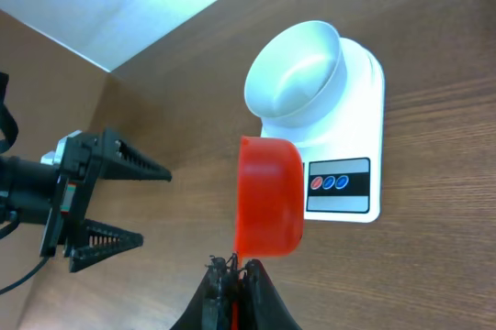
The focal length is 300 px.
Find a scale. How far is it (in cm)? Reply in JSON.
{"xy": [339, 141], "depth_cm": 32.0}
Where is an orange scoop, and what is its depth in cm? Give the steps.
Location: (269, 207)
Endpoints: (267, 256), (273, 138)
Span in the image = √((273 - 267)² + (256 - 138)²) = 118 px
Actual span ≈ 4.0 cm
Distance = focal length × actual span / span in the image = 300 × 4.0 / 118 = 10.2 cm
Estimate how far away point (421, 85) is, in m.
0.308
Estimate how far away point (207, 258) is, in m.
0.416
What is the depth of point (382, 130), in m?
0.315
